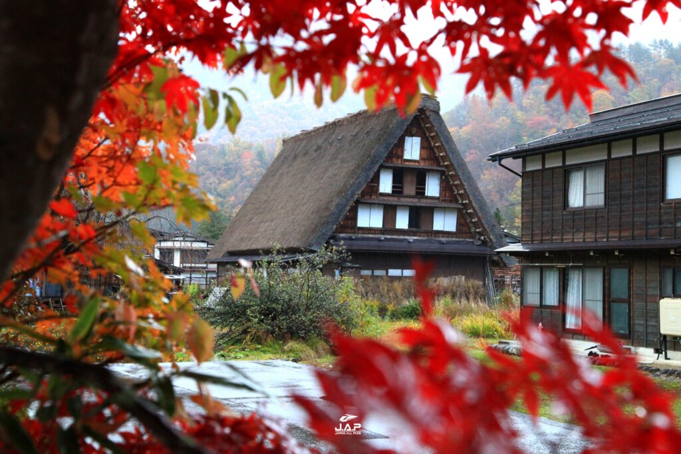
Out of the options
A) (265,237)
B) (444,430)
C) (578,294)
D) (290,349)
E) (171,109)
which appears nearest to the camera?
(444,430)

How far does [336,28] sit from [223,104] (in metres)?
0.38

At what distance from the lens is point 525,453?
3.80 feet

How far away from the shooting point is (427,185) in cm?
2352

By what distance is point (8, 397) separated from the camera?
5.12ft

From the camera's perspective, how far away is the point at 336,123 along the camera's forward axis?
87.3 ft

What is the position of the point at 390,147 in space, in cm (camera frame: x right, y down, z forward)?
(162, -261, 2209)

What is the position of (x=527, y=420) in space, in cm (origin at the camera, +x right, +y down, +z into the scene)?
(194, 201, 700)

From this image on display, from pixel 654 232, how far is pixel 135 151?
12.6 metres

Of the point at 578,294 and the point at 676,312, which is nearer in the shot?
the point at 676,312

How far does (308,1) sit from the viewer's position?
2027 mm

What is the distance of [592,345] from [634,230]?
7.80ft

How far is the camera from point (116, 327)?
165 centimetres

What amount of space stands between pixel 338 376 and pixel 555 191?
14.5 m

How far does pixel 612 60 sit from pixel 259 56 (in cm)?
90

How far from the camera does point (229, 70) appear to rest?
2053 millimetres

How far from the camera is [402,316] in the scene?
63.6 feet

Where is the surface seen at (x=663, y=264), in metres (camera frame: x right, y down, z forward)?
(6.08, 0.71, 12.73)

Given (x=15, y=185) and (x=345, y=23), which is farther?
(x=345, y=23)

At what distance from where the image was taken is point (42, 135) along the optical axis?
3.44 ft

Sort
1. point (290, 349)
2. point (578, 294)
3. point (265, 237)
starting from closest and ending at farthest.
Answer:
point (290, 349) → point (578, 294) → point (265, 237)

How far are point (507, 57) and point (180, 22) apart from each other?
3.69 ft
